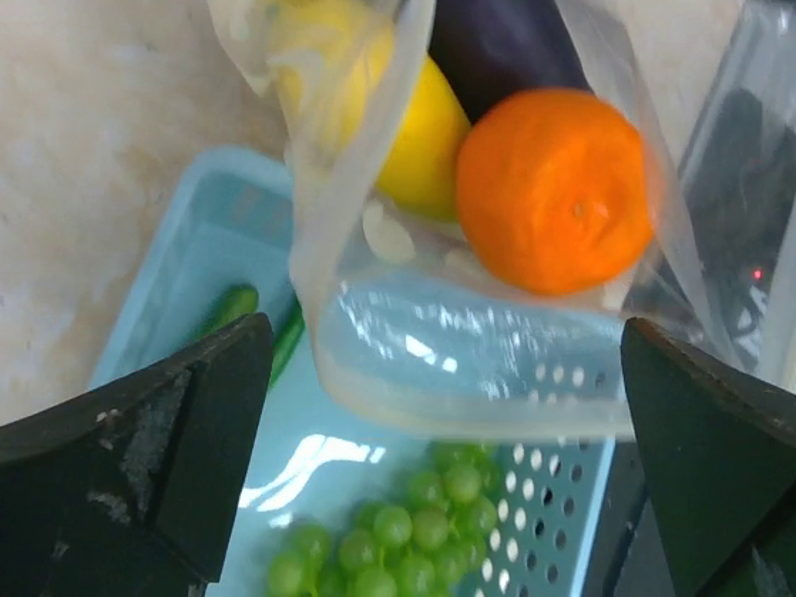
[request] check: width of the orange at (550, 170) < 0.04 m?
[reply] No
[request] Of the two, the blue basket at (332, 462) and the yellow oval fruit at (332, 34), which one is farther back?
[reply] The more distant is the blue basket.
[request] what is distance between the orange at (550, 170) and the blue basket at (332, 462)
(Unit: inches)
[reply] ~7.3 in
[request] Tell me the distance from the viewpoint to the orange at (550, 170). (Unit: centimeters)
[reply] About 21.4 cm from the camera.
